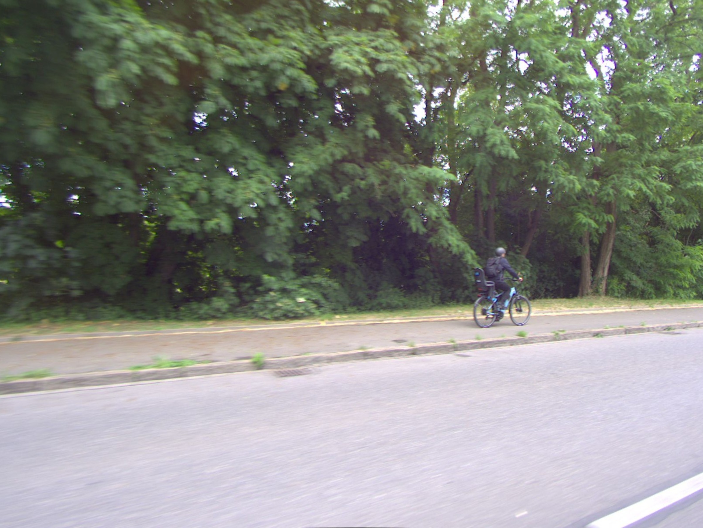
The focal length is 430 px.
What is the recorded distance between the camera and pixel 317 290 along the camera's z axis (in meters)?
11.1

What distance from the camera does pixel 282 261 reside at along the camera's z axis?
11.5m

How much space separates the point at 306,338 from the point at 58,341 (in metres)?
3.90

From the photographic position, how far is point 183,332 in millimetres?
7920

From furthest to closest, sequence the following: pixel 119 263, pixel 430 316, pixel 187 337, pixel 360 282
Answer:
pixel 360 282 → pixel 430 316 → pixel 119 263 → pixel 187 337

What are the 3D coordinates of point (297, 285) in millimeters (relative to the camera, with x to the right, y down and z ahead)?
(-1333, 506, 10746)

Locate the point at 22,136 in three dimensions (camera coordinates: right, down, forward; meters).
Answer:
(-5.36, -1.99, 7.18)

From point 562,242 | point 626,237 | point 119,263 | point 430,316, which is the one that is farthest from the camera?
point 626,237

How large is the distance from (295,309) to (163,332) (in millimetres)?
3172

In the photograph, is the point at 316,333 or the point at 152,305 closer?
the point at 316,333

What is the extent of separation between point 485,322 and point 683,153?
9651 mm

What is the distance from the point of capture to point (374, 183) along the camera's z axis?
11.1 m

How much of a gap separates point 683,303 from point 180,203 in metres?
18.9

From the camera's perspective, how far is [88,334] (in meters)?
7.33

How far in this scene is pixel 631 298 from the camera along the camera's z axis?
56.2 feet

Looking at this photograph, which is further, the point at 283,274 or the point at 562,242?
the point at 562,242

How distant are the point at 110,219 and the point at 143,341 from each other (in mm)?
4121

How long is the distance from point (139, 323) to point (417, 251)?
466 inches

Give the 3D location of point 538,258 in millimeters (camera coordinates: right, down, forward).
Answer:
(9046, -247, 20682)

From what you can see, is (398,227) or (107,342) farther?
(398,227)

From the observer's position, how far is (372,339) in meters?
7.90

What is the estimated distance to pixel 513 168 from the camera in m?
12.6

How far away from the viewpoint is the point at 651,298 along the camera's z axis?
1771 cm
